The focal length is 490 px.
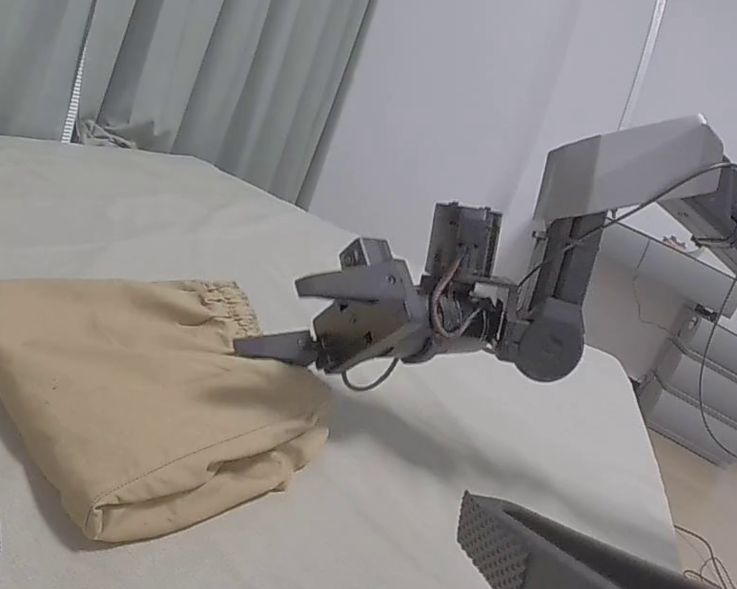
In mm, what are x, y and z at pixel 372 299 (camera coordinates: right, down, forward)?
(3, 4, 361)

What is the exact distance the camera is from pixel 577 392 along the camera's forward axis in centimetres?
83.1

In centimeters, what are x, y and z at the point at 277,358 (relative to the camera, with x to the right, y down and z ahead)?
(-7.2, 5.3, 39.6)

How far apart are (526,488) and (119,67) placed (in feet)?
4.617

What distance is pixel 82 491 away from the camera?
206 mm

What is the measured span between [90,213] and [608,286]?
2.556 meters

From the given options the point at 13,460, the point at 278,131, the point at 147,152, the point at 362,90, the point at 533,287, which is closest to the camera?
the point at 13,460

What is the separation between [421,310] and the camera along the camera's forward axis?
0.376 m

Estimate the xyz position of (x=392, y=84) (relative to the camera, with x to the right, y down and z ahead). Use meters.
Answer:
(0.139, -0.944, 2.176)

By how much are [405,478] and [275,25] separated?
5.687ft

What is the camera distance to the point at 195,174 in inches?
52.75

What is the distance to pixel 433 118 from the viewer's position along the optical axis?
2189 millimetres

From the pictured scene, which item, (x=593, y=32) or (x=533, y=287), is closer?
(x=533, y=287)

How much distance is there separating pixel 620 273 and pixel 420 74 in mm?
1417

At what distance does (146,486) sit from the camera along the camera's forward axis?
22.9 cm

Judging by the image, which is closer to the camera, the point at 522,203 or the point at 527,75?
the point at 527,75

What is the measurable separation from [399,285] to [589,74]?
8.878ft

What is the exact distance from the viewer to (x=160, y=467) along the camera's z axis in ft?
0.786

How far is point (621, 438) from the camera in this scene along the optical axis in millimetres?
716

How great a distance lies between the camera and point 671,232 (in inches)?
95.72

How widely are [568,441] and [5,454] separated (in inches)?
24.02

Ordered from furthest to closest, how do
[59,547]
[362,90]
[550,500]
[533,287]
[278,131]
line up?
[362,90] > [278,131] > [550,500] > [533,287] > [59,547]

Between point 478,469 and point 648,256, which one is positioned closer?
point 478,469
